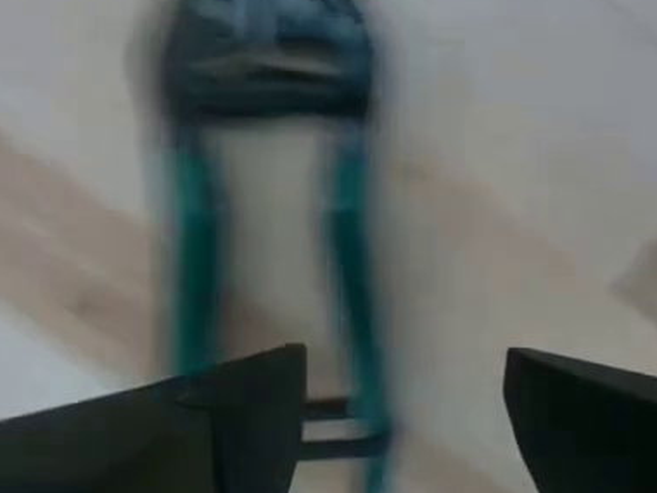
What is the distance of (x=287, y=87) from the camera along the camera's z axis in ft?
0.380

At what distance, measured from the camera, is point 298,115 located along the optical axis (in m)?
0.120

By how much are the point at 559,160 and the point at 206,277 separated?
8.2 cm

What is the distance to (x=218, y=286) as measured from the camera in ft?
0.435

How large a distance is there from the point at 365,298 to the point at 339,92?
0.045 metres

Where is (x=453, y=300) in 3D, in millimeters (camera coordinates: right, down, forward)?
(29, 12, 127)

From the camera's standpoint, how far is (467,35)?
0.113 m

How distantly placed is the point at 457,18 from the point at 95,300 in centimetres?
10.3

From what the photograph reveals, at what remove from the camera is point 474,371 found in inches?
5.14

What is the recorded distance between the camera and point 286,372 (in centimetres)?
9.3

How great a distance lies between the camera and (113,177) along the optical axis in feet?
0.424

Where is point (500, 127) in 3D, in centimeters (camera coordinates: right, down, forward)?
(3.6, -2.5, 11.7)

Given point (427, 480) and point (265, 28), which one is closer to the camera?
point (265, 28)

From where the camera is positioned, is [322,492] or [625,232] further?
[322,492]

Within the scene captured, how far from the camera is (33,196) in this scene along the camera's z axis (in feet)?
0.434

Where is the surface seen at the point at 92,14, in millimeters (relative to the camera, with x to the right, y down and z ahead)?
(-49, -48, 121)

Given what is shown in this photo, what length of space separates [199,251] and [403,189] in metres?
0.048

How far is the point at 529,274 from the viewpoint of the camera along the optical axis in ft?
0.405

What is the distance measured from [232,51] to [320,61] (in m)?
0.018

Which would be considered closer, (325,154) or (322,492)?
(325,154)

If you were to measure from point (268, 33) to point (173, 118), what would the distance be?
27 millimetres
